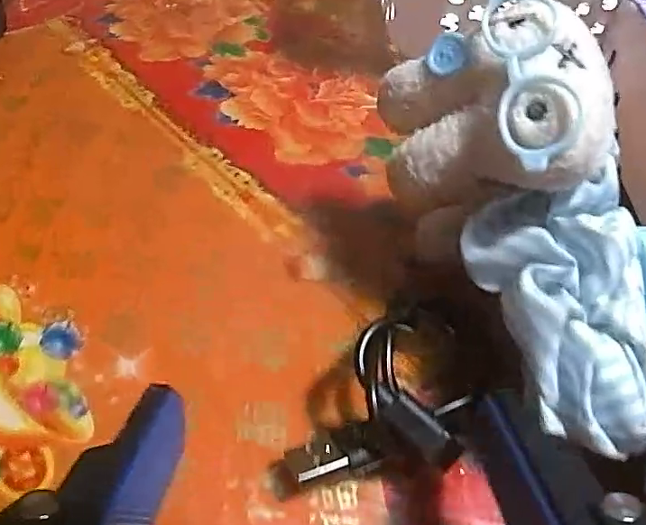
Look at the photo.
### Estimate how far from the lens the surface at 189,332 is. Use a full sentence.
In camera coordinates, the surface at 189,332 has a depth of 15.8 cm.

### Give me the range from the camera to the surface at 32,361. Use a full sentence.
The surface at 32,361 appears at a camera distance of 14.5 cm.

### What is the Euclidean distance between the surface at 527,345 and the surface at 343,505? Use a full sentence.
The distance of the surface at 527,345 from the surface at 343,505 is about 6.0 cm.

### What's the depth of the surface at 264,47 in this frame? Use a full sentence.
From the viewpoint of this photo, the surface at 264,47 is 26.7 cm away.

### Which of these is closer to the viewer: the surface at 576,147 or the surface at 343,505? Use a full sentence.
Between the surface at 576,147 and the surface at 343,505, the one closer to the camera is the surface at 576,147.

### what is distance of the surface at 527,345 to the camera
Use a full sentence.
Measured from the camera, the surface at 527,345 is 12.0 cm away.

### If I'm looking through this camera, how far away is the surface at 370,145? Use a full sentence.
From the viewpoint of this photo, the surface at 370,145 is 22.2 cm away.

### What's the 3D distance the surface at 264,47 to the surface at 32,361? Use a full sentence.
Between the surface at 264,47 and the surface at 32,361, the distance is 19.2 cm.

